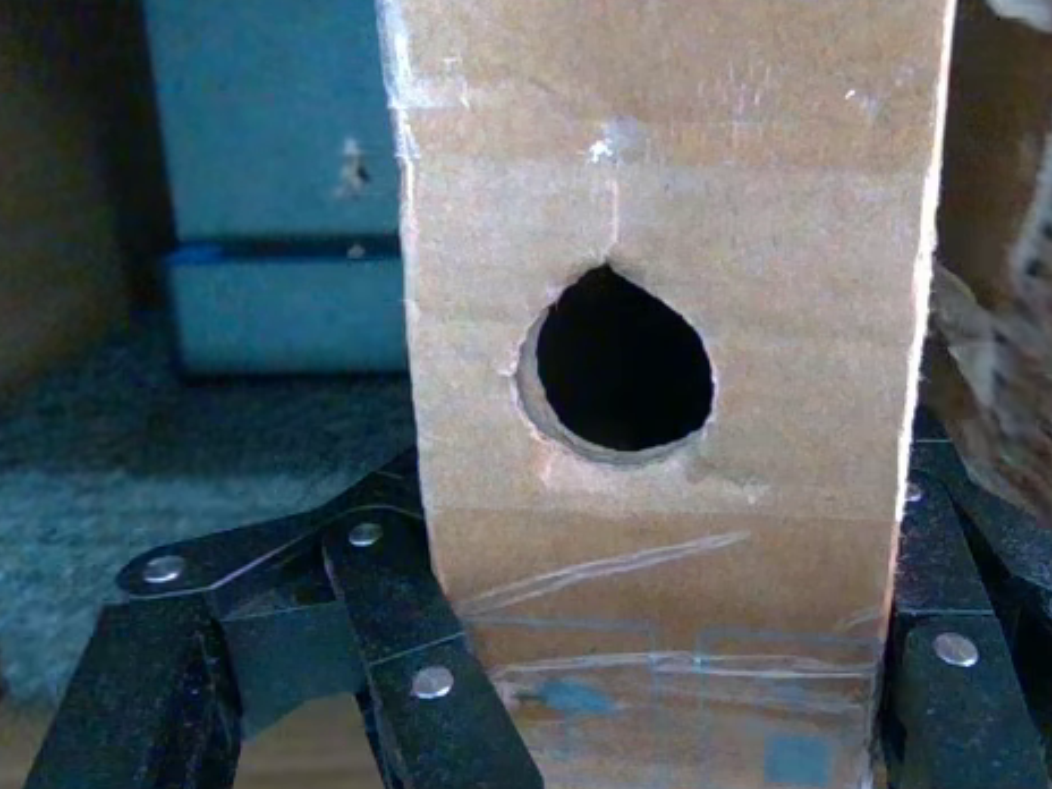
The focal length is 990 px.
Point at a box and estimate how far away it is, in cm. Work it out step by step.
Pixel: (731, 166)
Edge pixels: (409, 311), (923, 311)
Apparent size = 923 - 409 = 514 px
Actual size ≈ 4.3 cm
Depth = focal length · actual size / apparent size = 990 · 4.3 / 514 = 8.3 cm
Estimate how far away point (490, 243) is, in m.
0.08
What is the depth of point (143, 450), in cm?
32.2
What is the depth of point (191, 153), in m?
0.37
